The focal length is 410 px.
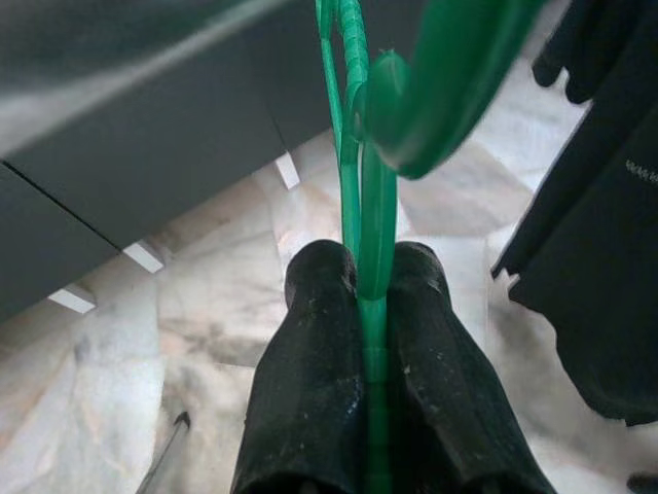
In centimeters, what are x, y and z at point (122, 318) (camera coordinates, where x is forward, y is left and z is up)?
(95.4, 49.3, -16.3)

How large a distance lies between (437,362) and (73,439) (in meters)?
1.026

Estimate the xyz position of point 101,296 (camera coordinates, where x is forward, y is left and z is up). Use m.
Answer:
(0.996, 0.568, -0.118)

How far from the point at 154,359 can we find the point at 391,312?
0.937 m

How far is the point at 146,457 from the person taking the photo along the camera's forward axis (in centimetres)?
79.4

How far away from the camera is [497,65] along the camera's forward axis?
0.063 metres

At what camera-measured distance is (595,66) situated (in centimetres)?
41.3

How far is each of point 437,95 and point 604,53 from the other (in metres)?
0.444

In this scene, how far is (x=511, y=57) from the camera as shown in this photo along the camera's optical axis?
0.207 feet

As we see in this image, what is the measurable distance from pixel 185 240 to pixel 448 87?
1.046 metres

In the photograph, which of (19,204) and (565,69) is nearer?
(565,69)

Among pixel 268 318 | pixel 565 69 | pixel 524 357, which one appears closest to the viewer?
pixel 565 69

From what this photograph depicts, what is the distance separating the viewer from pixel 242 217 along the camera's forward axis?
3.410 ft

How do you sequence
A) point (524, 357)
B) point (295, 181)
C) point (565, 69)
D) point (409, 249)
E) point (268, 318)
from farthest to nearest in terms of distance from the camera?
point (295, 181)
point (268, 318)
point (524, 357)
point (565, 69)
point (409, 249)

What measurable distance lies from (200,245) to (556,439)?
2.757 feet

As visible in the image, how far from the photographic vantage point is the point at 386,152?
0.259ft

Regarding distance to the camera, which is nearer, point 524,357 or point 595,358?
point 595,358

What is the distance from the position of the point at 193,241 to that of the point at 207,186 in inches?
11.24

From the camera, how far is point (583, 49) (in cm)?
41.4

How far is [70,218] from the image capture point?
26.62 inches

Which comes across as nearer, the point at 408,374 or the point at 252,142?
the point at 408,374

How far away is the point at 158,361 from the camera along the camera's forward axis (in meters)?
0.885

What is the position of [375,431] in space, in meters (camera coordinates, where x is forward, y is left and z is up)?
(0.065, -0.007, -0.029)
